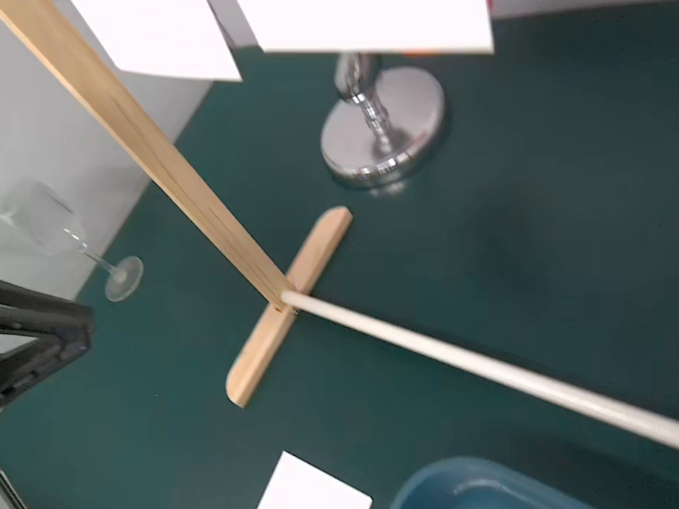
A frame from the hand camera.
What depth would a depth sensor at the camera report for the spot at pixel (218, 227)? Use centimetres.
40.9 centimeters
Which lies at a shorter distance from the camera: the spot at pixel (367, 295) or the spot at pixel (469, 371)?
The spot at pixel (469, 371)
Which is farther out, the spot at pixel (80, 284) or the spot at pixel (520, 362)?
The spot at pixel (80, 284)
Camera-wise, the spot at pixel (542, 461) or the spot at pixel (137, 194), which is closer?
The spot at pixel (542, 461)
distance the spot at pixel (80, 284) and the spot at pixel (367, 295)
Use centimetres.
49.5 centimeters
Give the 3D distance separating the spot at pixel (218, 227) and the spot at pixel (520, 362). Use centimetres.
25.8 centimeters
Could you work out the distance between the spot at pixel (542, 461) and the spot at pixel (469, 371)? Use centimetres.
7.9 centimeters
